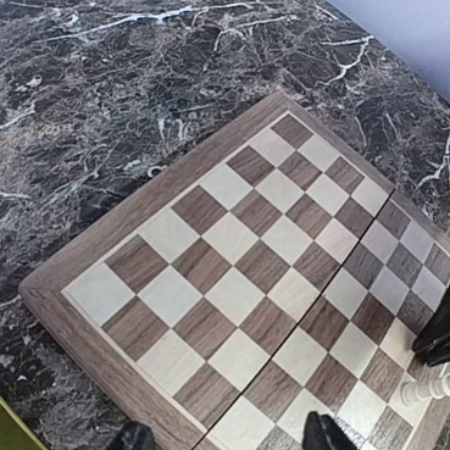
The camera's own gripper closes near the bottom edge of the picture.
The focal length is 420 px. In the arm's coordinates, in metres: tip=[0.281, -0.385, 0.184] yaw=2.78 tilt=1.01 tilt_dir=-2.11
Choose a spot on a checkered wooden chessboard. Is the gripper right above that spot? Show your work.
Checkered wooden chessboard: pixel (206, 275)
Going straight down, the gripper lands at: (157, 443)
Gap right in the picture ≈ 0.028 m
Gap up in the picture ≈ 0.108 m
Picture right, in the arm's axes = (cos(yaw), sin(yaw)) = (cos(2.78), sin(2.78)) = (-0.935, 0.354)
Picture up, in the arm's axes = (-sin(yaw), cos(yaw)) = (-0.354, -0.935)
Move = gap right × picture right + gap up × picture up = 0.028 × (-0.935, 0.354) + 0.108 × (-0.354, -0.935) = (-0.064, -0.091) m
Goal = tip + move = (0.281, -0.385) + (-0.064, -0.091) = (0.217, -0.476) m
Length of the move = √((-0.064)² + (-0.091)²) = 0.111 m
Lined up (within 0.02 m)? 0.111 ≥ 0.02, so no
